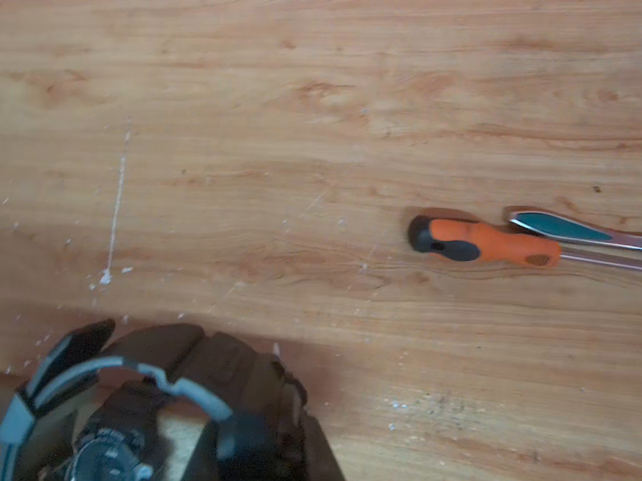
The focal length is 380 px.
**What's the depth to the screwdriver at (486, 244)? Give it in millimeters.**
322

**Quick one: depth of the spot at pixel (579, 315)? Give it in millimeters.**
333

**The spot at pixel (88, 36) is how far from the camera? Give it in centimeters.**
44.1

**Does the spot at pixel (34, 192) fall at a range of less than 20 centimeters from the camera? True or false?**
False

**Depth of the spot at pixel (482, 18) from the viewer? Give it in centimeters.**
44.6

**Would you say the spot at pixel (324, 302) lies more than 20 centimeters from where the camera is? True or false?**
True

